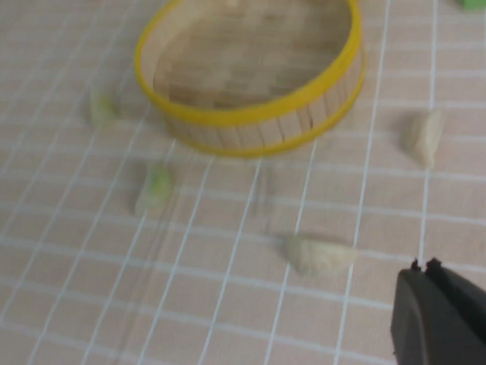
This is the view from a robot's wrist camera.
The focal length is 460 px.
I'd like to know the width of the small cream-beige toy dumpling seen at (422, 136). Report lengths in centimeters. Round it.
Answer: 3
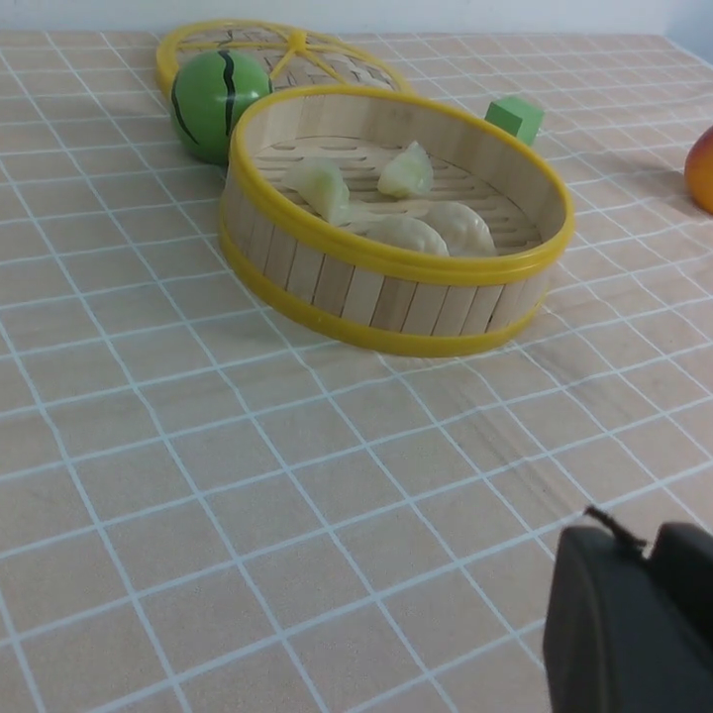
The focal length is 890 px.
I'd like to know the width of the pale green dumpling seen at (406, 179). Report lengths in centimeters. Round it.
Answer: 4
